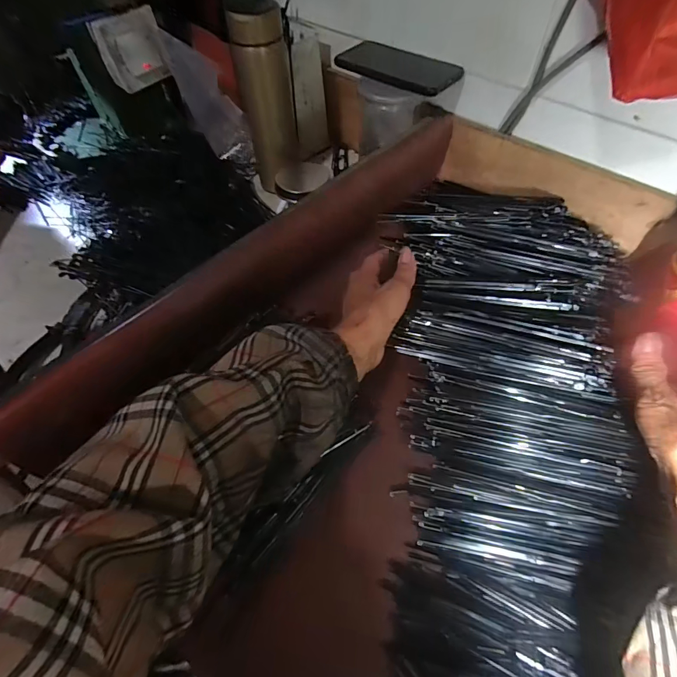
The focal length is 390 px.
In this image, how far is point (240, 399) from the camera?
25.2cm

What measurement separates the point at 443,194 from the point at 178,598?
1.759 ft

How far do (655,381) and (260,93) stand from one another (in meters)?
0.544

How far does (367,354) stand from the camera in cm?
33.8

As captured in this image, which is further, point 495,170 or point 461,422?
point 495,170

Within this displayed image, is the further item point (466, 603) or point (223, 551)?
point (466, 603)

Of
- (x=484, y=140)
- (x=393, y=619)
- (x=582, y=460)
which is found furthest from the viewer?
(x=484, y=140)

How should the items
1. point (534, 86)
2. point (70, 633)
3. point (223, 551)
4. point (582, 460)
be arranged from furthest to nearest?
point (534, 86) → point (582, 460) → point (223, 551) → point (70, 633)

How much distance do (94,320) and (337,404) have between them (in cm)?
34.9

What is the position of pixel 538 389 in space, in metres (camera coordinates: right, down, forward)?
(0.182, 0.046, 0.356)

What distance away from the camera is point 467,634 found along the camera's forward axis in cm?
28.9

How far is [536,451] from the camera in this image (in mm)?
345

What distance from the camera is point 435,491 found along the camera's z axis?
344 mm

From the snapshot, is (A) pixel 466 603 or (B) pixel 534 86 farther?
(B) pixel 534 86

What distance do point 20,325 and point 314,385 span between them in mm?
423

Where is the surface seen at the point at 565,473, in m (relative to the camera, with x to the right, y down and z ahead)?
(0.194, 0.115, 0.335)

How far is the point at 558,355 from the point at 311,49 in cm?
54.8

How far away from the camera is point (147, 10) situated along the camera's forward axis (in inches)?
22.54

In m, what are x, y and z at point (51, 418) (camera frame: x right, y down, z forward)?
(-0.220, 0.061, 0.301)

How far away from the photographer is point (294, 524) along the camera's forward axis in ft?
1.109

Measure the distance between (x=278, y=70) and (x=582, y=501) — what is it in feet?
1.917

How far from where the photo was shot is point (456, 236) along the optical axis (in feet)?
1.536

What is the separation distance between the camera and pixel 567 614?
295mm
